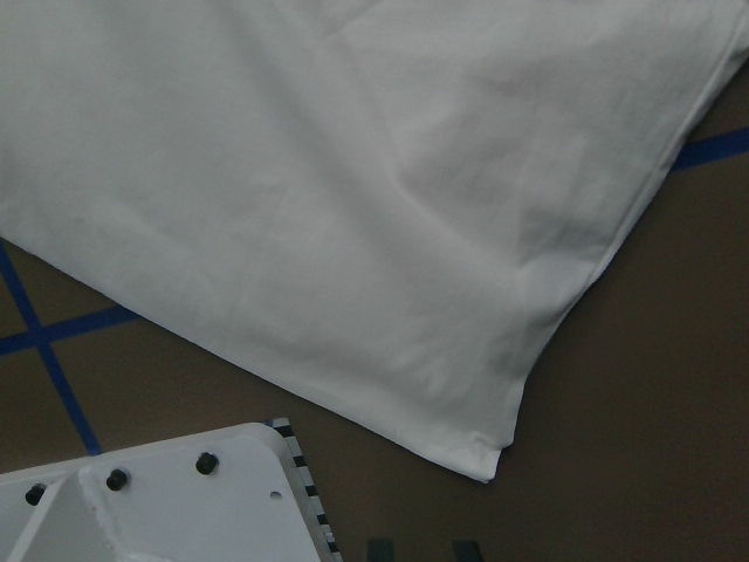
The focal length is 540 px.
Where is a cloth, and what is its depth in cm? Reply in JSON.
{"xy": [365, 198], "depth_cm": 24.5}
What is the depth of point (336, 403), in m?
0.278
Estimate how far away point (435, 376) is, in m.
0.258
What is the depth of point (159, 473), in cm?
31.2
